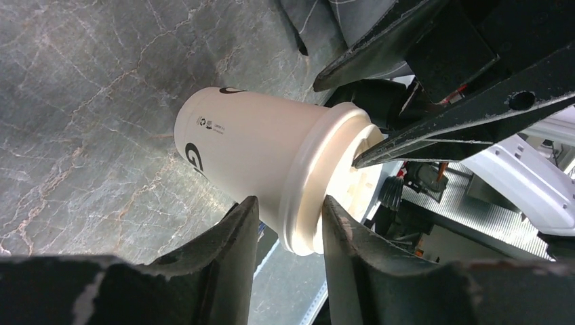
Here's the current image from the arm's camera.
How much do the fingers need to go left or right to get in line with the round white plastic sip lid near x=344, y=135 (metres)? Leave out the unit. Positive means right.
0.026
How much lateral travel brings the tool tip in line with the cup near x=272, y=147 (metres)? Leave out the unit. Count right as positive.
-0.008
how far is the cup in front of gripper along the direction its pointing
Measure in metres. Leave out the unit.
0.018
